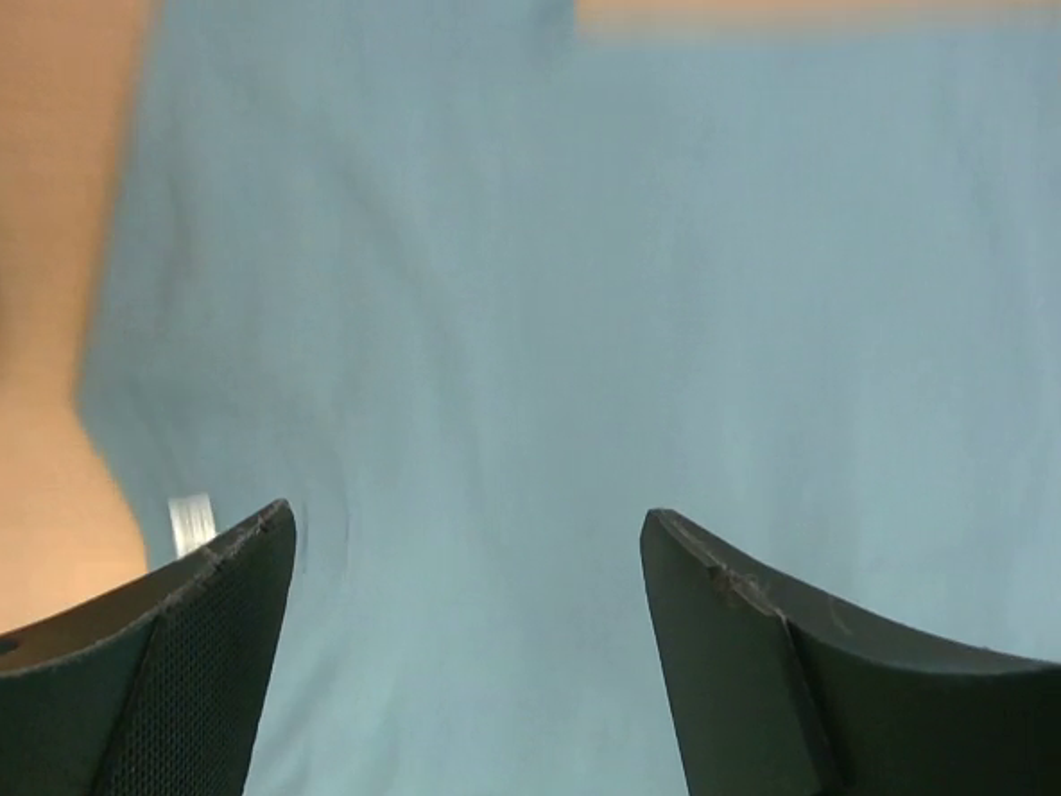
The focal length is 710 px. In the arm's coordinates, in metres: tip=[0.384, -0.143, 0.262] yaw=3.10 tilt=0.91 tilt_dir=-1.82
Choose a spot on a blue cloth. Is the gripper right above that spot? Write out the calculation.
Blue cloth: pixel (477, 282)
Spot straight below the gripper: (365, 469)
Error right in the image ≈ 0.062 m
Error up in the image ≈ 0.105 m
Image right, in the arm's axes = (cos(yaw), sin(yaw)) = (cos(3.10), sin(3.10)) = (-0.999, 0.042)
Image up, in the arm's axes = (-sin(yaw), cos(yaw)) = (-0.042, -0.999)
Move = error right * image right + error up * image up = 0.062 * (-0.999, 0.042) + 0.105 * (-0.042, -0.999) = (-0.066, -0.102) m
New position = tip + move = (0.384, -0.143) + (-0.066, -0.102) = (0.318, -0.245) m
Distance to move = sqrt((-0.066)^2 + (-0.102)^2) = 0.121 m
Lined up (within 0.02 m)? 0.121 >= 0.02, so no
